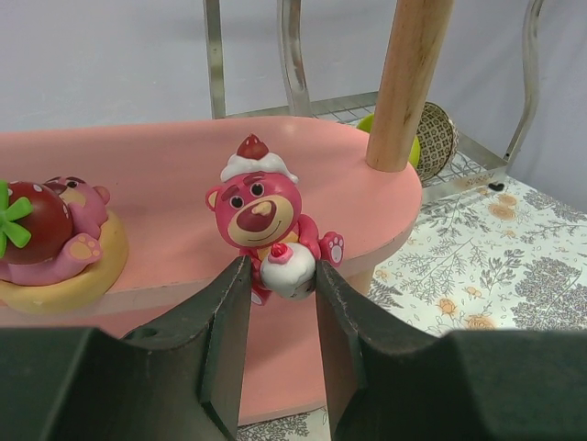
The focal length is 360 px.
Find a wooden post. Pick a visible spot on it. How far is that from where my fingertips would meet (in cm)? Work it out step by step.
Where the fingertips would meet: at (282, 267), depth ≈ 14.9 cm
Wooden post: at (420, 20), depth ≈ 19.1 cm
Ahead = object depth − fingertip depth = 19.1 − 14.9 = 4.2 cm
Right of the fingertips ≈ 7.3 cm
Down from the fingertips ≈ -12.7 cm
Distance = √(ahead² + right² + down²) = √(4.2² + 7.3² + (-12.7)²) = 15.2 cm
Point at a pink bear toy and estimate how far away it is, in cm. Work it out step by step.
Pixel: (255, 206)
Edges: (223, 237), (300, 197)
Size in pixels = √((300 − 223)² + (237 − 197)²) = 87 px
True size ≈ 3.6 cm
Distance = focal length × true size ÷ size in pixels = 360 × 3.6 ÷ 87 = 14.9 cm
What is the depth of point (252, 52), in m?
0.628
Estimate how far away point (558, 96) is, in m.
0.568
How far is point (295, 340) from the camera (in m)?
0.331
